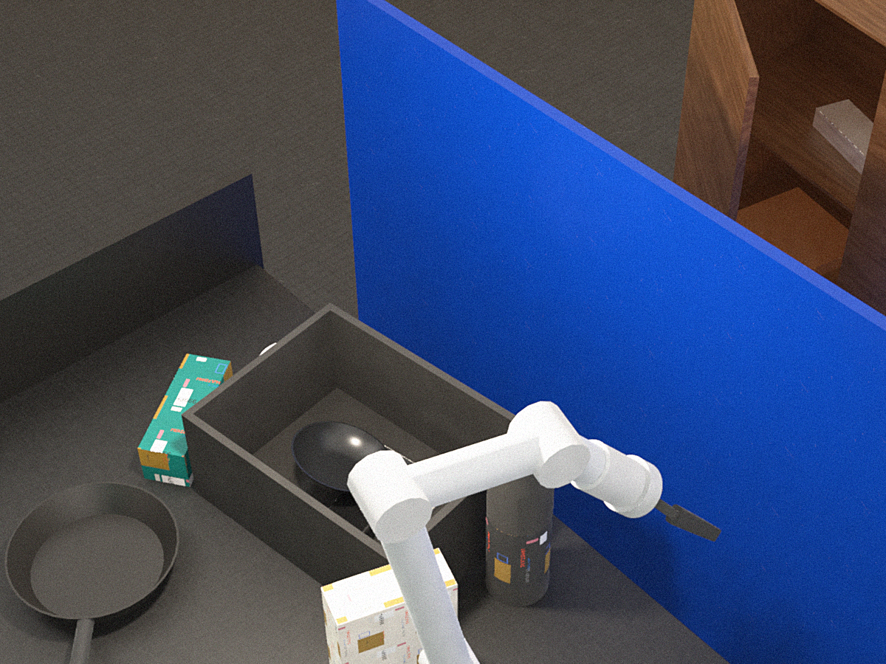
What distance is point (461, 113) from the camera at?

Looks like 2.28 m.

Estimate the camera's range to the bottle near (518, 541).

Around 1.97 m.

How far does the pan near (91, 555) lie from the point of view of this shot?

Around 2.13 m.

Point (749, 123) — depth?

Roughly 2.19 m.

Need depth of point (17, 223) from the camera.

Estimated at 3.87 m.

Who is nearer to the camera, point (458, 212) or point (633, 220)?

It looks like point (633, 220) is nearer.

